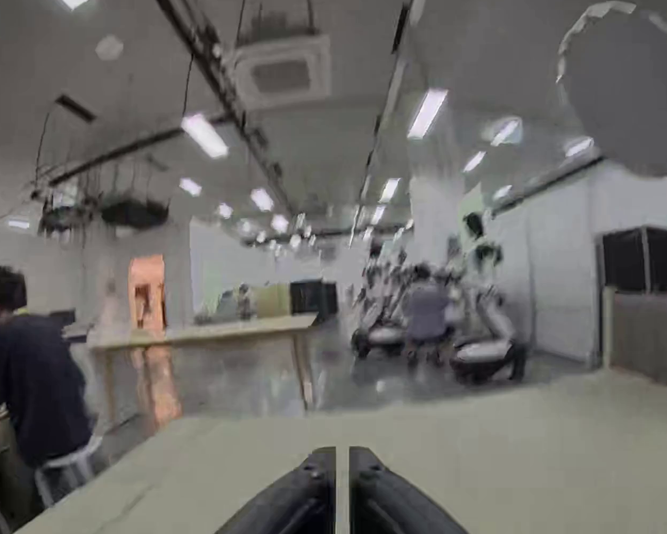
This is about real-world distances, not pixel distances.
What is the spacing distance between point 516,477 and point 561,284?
9.564 feet

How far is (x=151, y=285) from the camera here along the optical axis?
6.664m

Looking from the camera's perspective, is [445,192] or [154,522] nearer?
[154,522]

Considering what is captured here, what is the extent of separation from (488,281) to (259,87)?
3.095 metres

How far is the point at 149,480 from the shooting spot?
57.7cm

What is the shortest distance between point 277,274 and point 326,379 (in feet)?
17.784

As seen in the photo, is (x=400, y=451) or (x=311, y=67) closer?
(x=400, y=451)

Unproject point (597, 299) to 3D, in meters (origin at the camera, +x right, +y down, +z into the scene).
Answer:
(2.433, 0.188, 2.089)

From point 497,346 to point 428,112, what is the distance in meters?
3.422

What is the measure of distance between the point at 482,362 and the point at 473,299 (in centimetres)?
59.8

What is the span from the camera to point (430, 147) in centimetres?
610.3

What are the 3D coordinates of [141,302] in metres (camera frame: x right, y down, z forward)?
(-4.827, 0.718, 6.640)

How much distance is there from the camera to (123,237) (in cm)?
673.2

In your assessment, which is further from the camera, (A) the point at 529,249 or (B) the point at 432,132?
(B) the point at 432,132

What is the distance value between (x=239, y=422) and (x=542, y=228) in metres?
3.448

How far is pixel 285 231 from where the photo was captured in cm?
842.4

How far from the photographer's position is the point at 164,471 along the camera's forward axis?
0.633 m

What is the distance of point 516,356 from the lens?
7.421 ft

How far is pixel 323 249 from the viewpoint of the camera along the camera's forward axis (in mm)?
8314

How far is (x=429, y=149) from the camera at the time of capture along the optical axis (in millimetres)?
6104

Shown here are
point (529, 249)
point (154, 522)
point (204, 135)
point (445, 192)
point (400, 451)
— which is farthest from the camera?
point (445, 192)

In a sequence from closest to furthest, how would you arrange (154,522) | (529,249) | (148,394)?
(154,522) → (148,394) → (529,249)

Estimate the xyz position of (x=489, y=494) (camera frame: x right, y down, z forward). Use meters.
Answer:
(0.327, 0.457, 0.444)
